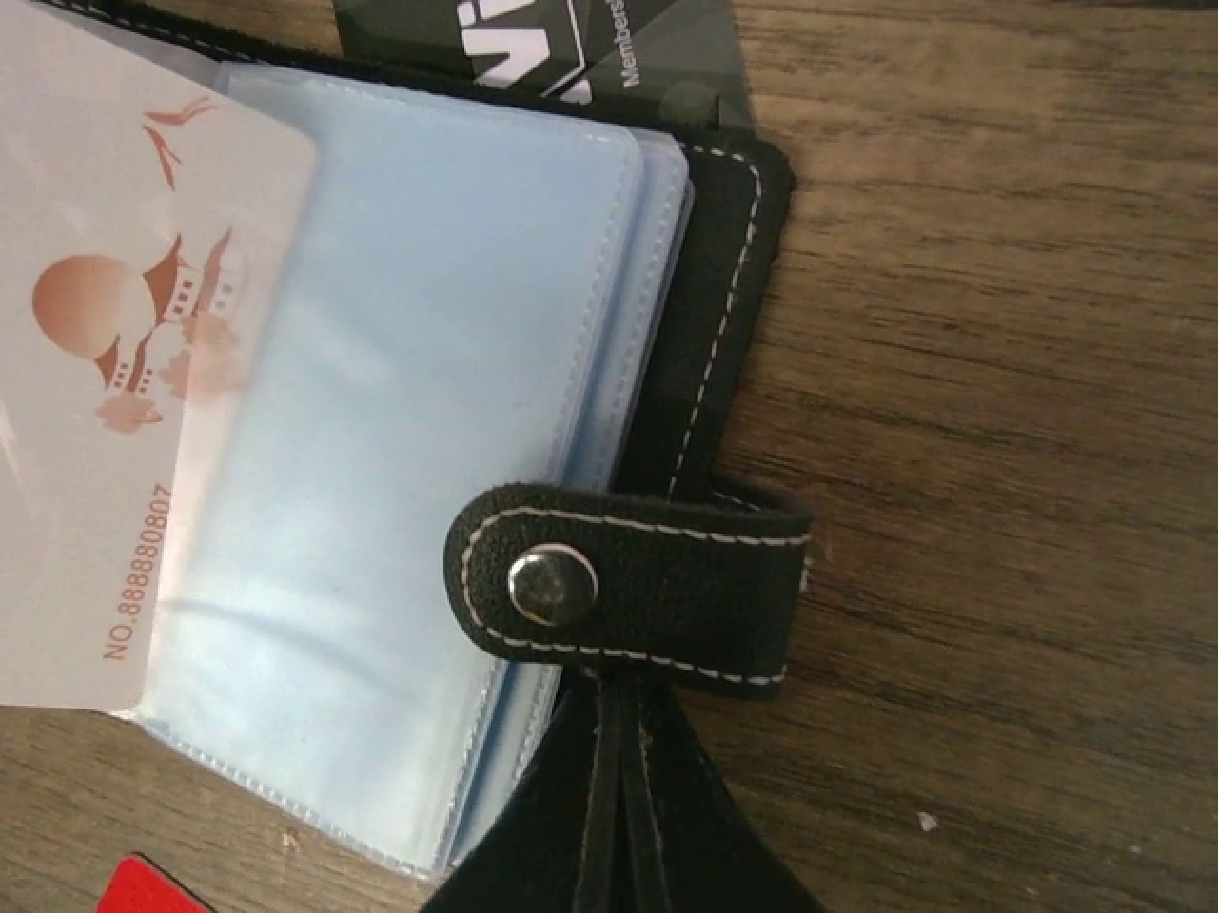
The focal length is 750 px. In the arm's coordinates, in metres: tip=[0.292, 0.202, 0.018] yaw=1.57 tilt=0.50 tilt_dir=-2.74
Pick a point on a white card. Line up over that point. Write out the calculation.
White card: at (136, 381)
Going straight down, the gripper lands at: (625, 711)
Gap right in the picture ≈ -0.060 m
Gap up in the picture ≈ 0.044 m
Picture right, in the arm's axes = (cos(yaw), sin(yaw)) = (cos(1.57), sin(1.57)) = (0.001, 1.000)
Picture up, in the arm's axes = (-sin(yaw), cos(yaw)) = (-1.000, 0.001)
Move = gap right × picture right + gap up × picture up = -0.060 × (0.001, 1.000) + 0.044 × (-1.000, 0.001) = (-0.044, -0.060) m
New position = tip + move = (0.292, 0.202) + (-0.044, -0.060) = (0.248, 0.142) m
Distance to move = √((-0.044)² + (-0.060)²) = 0.074 m
Lined up already (within 0.02 m)? 0.074 ≥ 0.02, so no
